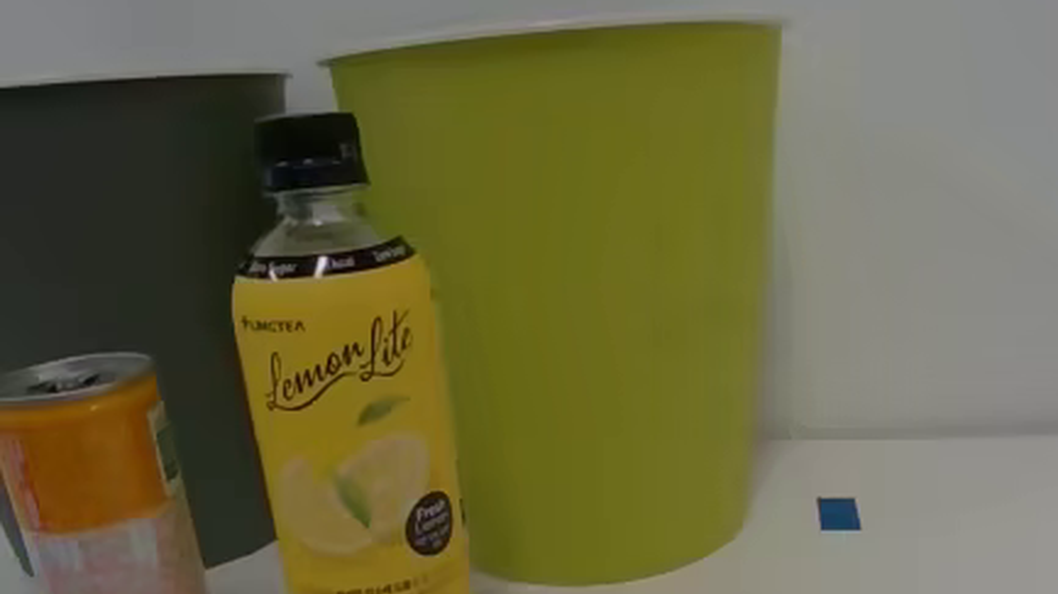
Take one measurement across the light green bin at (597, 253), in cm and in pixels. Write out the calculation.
True span: about 22.8 cm
Edges: (552, 28), (572, 583)
Apparent span = sqrt((572 - 552)^2 + (583 - 28)^2) = 555 px
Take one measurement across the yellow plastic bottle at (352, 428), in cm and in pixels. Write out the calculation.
True span: about 5.9 cm
Edges: (259, 444), (447, 413)
Apparent span = sqrt((447 - 259)^2 + (444 - 413)^2) = 191 px
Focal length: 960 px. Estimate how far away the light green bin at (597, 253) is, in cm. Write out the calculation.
Distance = focal length * true span / apparent span = 960 * 22.8 / 555 = 39.4 cm
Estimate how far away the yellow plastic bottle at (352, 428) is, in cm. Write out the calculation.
Distance = focal length * true span / apparent span = 960 * 5.9 / 191 = 29.7 cm
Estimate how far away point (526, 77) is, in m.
0.333
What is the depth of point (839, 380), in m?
0.565
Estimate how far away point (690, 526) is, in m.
0.433
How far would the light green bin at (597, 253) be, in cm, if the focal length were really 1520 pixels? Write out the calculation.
Distance = focal length * true span / apparent span = 1520 * 22.8 / 555 = 62.4 cm
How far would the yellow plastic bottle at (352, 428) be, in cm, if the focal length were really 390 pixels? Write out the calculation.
Distance = focal length * true span / apparent span = 390 * 5.9 / 191 = 12.0 cm
